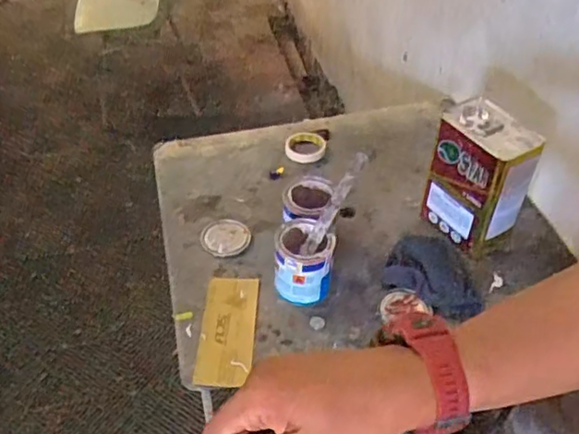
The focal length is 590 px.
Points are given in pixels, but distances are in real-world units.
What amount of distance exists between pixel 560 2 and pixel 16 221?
68.19 inches

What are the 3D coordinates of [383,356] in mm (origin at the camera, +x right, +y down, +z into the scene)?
(60, 89, 381)

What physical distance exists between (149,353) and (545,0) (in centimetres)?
139.0

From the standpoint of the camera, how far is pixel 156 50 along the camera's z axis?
2417mm

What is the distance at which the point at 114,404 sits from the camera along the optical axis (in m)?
1.601

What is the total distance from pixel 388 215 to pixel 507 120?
0.327 metres

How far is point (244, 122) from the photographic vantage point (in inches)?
110.09

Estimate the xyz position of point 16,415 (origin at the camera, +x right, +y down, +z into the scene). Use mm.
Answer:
(-758, 552, 1589)

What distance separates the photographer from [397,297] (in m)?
1.073

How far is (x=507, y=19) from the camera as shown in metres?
1.154

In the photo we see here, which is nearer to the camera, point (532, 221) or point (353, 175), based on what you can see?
point (353, 175)

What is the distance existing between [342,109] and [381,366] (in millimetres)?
2470

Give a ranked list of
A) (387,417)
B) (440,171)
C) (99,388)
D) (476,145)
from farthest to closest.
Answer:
(99,388) > (440,171) > (476,145) > (387,417)

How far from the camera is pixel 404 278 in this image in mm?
1100

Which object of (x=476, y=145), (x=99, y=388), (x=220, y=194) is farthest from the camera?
(x=99, y=388)

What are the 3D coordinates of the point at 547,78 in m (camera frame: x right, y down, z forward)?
(0.489, -0.264, 1.152)

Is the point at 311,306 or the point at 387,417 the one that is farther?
the point at 311,306

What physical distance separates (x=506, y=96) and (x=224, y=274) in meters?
0.687

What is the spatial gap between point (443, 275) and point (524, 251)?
0.619 feet

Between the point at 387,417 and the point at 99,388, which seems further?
the point at 99,388

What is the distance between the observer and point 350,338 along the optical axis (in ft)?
3.409

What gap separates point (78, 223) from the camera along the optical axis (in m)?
1.999

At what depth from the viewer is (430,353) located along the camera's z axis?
0.374 metres
